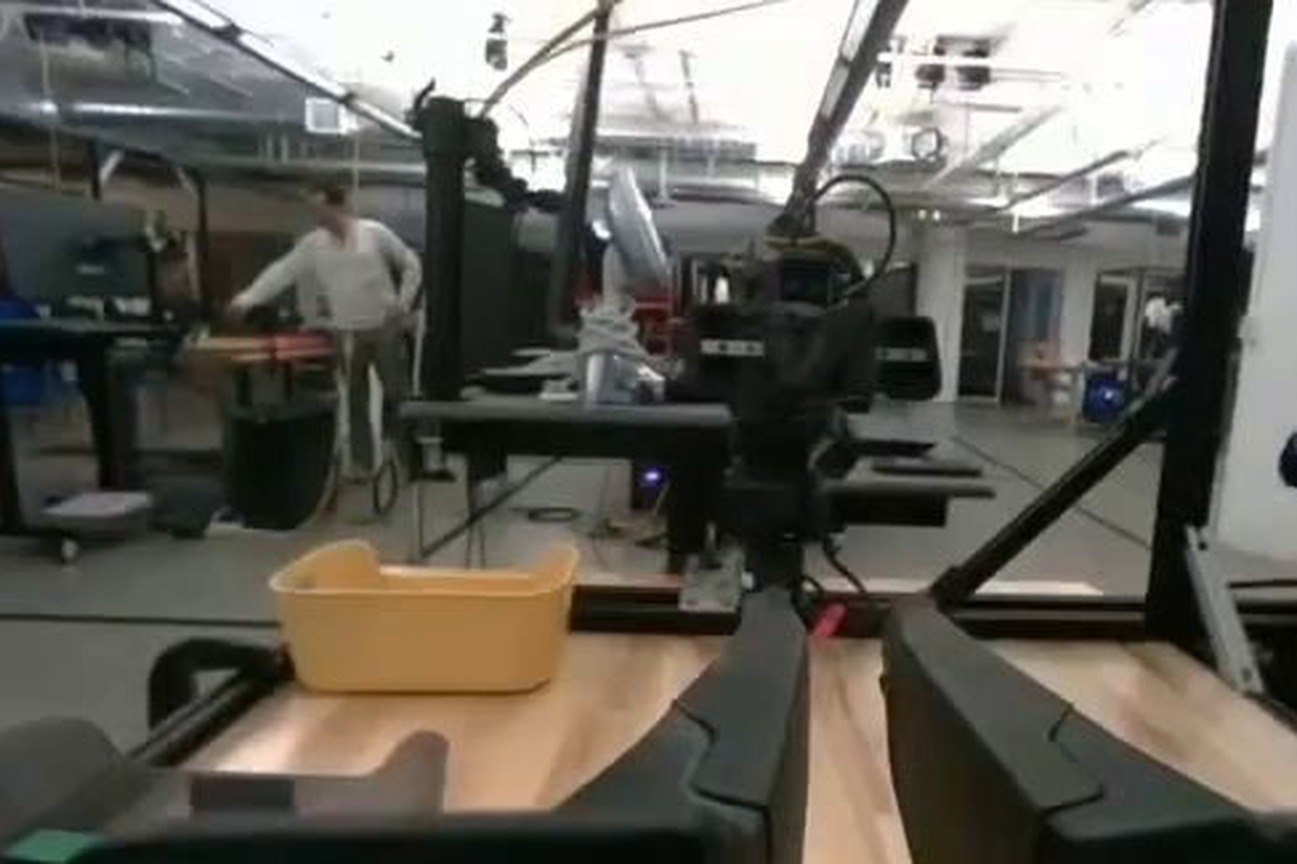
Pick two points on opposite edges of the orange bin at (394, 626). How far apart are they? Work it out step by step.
Real span ≈ 19.1 cm
Edge pixels: (279, 614), (566, 621)
Span in the image = √((566 − 279)² + (621 − 614)²) = 287 px
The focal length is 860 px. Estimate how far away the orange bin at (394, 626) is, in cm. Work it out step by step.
Distance from the camera = focal length × real span ÷ span in the image = 860 × 19.1 ÷ 287 = 57.2 cm
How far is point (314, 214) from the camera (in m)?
4.868
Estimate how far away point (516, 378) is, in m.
1.328
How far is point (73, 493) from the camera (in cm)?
429.9
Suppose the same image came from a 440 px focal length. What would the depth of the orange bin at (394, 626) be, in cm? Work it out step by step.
Distance from the camera = focal length × real span ÷ span in the image = 440 × 19.1 ÷ 287 = 29.3 cm
